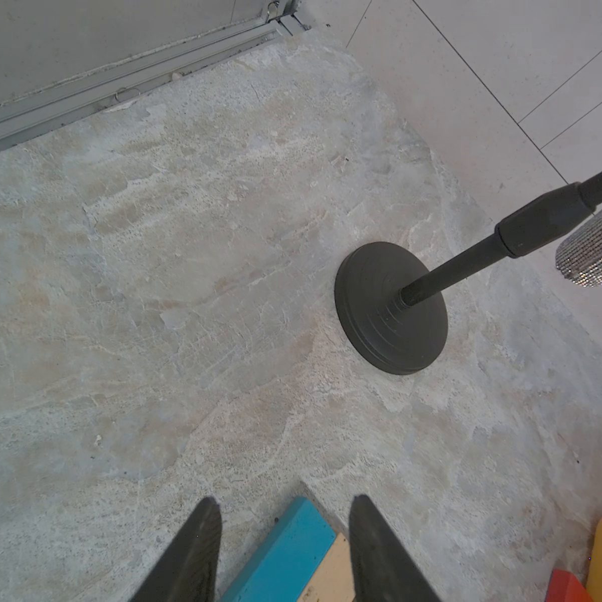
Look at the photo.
<question>how should the end effector move to reach the yellow block near column 332, row 582, relative to itself
Tell me briefly.</question>
<answer>Head 1.0 in right, 5.0 in down and 1.8 in forward.</answer>
<question>how should the end effector move to reach the blue block near column 275, row 575, relative to itself
Tell me briefly.</question>
<answer>Head 0.2 in left, 4.5 in down and 1.7 in forward.</answer>
